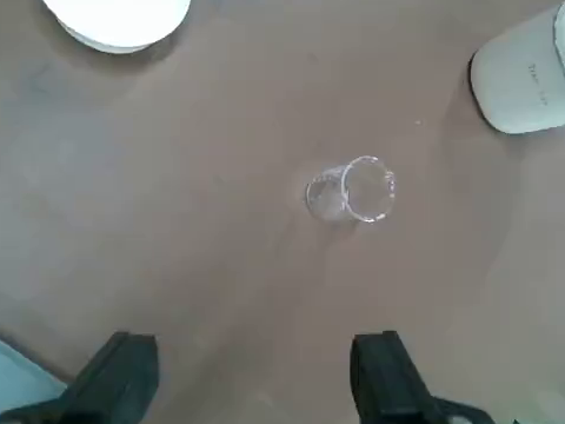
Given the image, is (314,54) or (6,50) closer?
(6,50)

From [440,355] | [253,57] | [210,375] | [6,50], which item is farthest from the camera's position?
[440,355]

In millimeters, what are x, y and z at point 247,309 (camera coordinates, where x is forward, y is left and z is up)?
(423, 32, -89)

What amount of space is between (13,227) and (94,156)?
82mm

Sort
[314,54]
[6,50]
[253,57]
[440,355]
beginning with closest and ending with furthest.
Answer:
[6,50]
[253,57]
[314,54]
[440,355]

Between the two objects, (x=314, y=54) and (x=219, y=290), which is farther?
(x=314, y=54)

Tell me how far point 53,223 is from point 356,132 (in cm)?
30.6

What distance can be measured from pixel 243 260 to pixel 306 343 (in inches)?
4.12

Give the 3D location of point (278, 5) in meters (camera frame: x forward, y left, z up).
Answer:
(0.459, 0.004, 0.212)

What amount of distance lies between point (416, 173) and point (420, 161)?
0.016 meters

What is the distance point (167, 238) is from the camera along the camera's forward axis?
0.396 metres

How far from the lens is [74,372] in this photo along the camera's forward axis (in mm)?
359

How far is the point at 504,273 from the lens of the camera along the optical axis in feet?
1.884

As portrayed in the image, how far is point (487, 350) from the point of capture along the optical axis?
21.74 inches

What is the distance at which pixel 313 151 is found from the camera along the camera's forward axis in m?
0.465

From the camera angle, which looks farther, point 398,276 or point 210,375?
point 398,276

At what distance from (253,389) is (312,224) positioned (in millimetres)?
164

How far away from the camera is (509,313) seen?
57.3cm

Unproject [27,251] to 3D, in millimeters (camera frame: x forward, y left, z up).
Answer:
(349, 195, -30)

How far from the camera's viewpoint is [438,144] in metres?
0.541

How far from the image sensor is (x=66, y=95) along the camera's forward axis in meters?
0.368

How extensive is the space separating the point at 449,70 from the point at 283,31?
0.229 metres

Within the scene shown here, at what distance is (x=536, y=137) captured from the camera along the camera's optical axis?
2.035 ft
